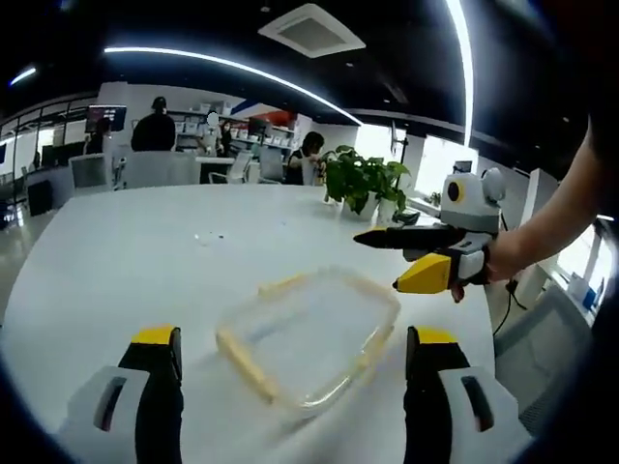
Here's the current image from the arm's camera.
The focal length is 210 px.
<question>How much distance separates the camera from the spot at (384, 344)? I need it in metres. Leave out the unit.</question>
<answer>0.23</answer>
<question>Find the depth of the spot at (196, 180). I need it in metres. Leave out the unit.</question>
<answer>1.29</answer>
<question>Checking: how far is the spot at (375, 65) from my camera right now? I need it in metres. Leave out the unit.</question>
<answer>2.64</answer>
